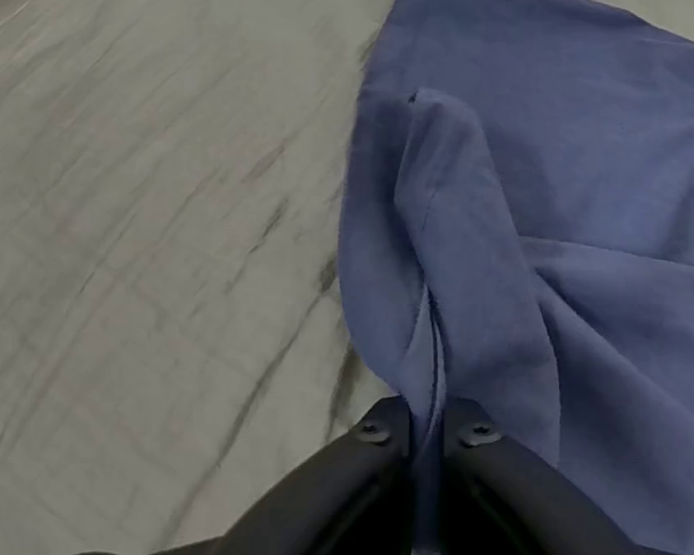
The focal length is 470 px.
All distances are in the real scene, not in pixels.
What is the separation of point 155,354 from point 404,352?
0.091m

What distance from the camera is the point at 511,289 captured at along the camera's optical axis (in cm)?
14.0

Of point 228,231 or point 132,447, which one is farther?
point 228,231

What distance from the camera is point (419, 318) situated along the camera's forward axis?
0.145 metres

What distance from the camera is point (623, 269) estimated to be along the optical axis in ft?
0.535

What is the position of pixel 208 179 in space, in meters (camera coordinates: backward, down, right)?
(-0.194, -0.040, -0.060)

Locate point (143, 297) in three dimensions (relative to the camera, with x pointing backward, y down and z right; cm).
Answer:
(-17.3, 1.0, -7.9)

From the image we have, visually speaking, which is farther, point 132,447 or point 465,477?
point 132,447

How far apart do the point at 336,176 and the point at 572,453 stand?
5.67 inches

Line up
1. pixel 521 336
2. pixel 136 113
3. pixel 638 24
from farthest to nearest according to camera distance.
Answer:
pixel 638 24 → pixel 136 113 → pixel 521 336

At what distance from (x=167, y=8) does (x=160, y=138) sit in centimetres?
10.8

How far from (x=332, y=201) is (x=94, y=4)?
0.742 ft

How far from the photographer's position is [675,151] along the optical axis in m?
0.196

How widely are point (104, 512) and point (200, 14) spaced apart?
0.833ft

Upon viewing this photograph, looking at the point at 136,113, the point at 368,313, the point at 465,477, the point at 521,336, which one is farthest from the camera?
the point at 136,113

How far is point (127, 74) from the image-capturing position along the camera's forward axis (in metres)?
0.220

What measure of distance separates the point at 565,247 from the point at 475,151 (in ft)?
0.178

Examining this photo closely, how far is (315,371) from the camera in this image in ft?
0.534

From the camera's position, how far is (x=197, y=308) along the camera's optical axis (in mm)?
171

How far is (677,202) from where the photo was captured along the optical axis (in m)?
0.184

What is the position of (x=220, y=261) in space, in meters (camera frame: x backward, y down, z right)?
(-0.179, -0.005, -0.049)

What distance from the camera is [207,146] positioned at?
0.200 metres

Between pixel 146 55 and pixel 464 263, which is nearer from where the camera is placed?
pixel 464 263
